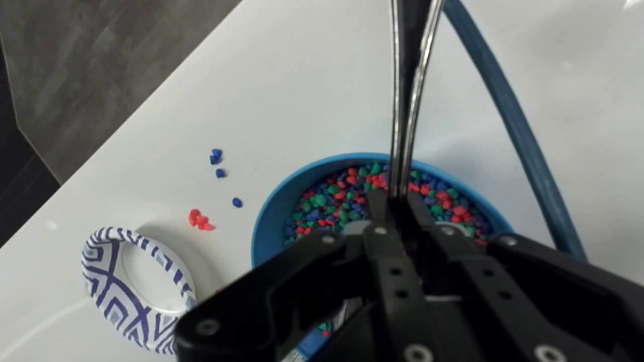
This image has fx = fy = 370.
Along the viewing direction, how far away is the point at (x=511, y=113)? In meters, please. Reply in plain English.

Seen from the camera, the point at (x=511, y=113) lies at a depth of 0.153 meters.

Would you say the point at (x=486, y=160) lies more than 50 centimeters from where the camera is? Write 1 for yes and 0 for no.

0

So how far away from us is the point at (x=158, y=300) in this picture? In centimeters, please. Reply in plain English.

The z-distance from the camera to the point at (x=158, y=300) is 38.4 centimeters.

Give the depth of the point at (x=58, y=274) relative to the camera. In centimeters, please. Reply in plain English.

The camera is separated from the point at (x=58, y=274) by 49.9 centimeters.

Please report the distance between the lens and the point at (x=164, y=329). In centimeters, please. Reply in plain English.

The point at (x=164, y=329) has a depth from the camera of 37.5 centimeters.

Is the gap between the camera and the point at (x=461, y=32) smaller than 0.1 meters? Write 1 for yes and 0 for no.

0

